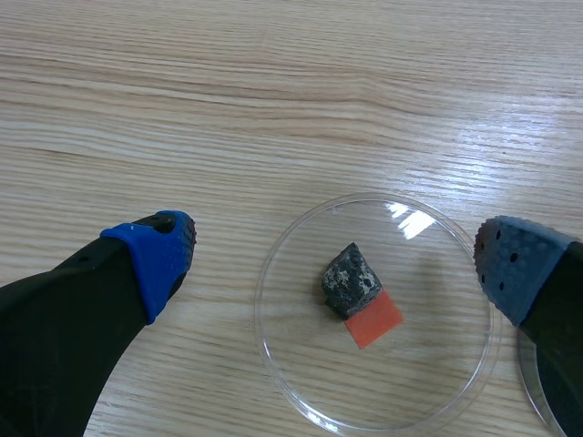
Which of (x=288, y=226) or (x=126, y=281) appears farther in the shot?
(x=288, y=226)

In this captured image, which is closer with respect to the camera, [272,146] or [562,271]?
[562,271]

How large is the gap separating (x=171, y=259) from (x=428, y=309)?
4.11 inches

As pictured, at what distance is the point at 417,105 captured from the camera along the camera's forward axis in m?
0.163

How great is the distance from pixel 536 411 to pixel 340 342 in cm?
8.1

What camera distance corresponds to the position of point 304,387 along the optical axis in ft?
0.481

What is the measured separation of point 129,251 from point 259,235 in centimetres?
7.5

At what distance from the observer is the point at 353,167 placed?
16.1 cm

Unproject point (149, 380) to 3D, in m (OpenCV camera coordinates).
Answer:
(-0.062, 0.066, 0.151)

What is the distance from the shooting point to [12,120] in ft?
0.579

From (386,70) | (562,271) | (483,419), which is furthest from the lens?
(386,70)

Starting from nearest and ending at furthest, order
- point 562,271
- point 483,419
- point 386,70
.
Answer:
1. point 562,271
2. point 483,419
3. point 386,70

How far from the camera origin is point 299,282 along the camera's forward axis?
15.4 centimetres

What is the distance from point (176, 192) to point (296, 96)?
72 millimetres

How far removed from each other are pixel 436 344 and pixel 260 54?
0.505 ft

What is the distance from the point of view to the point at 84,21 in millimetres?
183

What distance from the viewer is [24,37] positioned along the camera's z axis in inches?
7.25

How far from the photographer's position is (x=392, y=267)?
0.152 metres

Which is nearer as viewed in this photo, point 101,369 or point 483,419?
point 101,369

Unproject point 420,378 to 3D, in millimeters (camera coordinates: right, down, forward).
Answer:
(51, 62, 144)

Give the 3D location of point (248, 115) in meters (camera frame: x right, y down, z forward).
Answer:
(-0.022, -0.052, 0.168)

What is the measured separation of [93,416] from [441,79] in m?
0.214

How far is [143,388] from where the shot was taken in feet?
0.496
